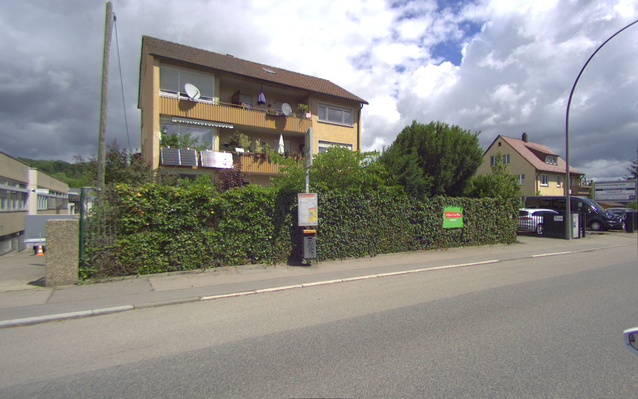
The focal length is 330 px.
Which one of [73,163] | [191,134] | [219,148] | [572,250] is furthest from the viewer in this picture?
[219,148]

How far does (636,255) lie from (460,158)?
6.38 m

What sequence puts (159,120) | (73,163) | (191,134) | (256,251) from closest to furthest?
1. (256,251)
2. (73,163)
3. (159,120)
4. (191,134)

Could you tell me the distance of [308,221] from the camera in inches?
345

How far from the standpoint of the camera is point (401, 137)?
42.9 feet

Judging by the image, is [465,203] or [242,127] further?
[242,127]

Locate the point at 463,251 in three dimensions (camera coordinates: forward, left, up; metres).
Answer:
(11.14, -4.84, -1.63)

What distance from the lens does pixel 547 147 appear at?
166ft

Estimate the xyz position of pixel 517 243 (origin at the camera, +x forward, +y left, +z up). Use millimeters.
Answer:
(13856, -8287, -1689)

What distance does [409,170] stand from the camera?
1138 cm

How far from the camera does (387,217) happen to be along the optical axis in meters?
10.6

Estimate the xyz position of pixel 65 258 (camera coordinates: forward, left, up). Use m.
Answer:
(6.32, 4.94, -1.05)

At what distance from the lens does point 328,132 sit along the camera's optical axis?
77.6 ft

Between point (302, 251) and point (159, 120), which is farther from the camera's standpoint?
point (159, 120)

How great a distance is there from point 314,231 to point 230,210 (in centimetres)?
250

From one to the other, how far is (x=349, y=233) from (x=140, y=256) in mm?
5493

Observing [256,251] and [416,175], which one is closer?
[256,251]

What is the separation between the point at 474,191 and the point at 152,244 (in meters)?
13.3

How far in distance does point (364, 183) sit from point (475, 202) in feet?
16.8

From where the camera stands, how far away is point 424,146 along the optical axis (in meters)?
11.8

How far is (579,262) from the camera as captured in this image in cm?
930

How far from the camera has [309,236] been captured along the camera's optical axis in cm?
856

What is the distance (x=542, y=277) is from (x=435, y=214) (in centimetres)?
502
